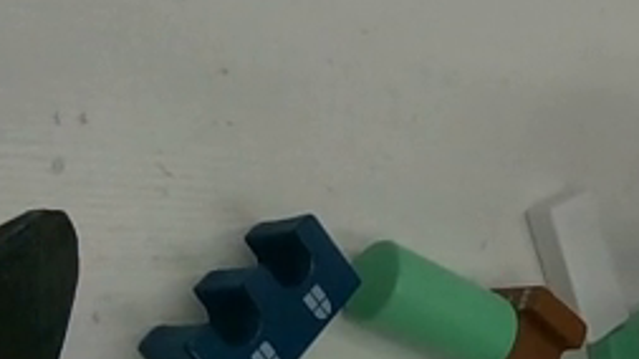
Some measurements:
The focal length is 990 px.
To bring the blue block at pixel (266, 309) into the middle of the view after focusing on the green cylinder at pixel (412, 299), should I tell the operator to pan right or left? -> Left.
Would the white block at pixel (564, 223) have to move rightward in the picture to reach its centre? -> No.
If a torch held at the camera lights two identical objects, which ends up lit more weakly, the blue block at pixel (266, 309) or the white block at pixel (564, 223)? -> The white block.
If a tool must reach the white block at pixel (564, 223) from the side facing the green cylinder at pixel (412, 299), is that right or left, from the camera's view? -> Left.
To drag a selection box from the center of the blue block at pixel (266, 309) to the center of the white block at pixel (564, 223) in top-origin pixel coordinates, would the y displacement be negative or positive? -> Negative.
